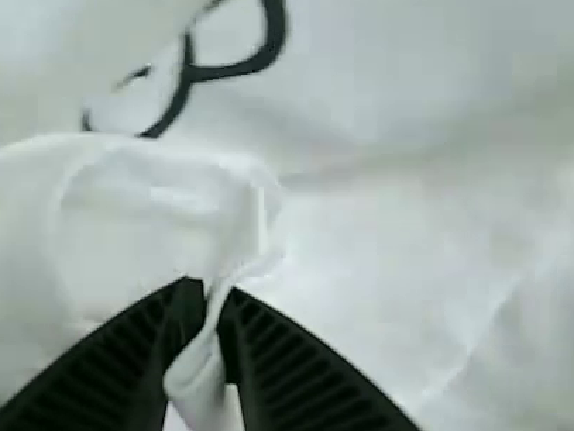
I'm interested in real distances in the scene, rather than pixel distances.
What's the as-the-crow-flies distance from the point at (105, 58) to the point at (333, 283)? about 0.076 meters
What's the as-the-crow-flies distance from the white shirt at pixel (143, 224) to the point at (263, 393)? about 0.057 meters
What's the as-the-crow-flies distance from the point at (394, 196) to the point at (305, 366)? about 0.060 meters
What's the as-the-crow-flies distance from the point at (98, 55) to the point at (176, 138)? about 0.026 meters
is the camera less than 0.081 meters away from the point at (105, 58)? nope
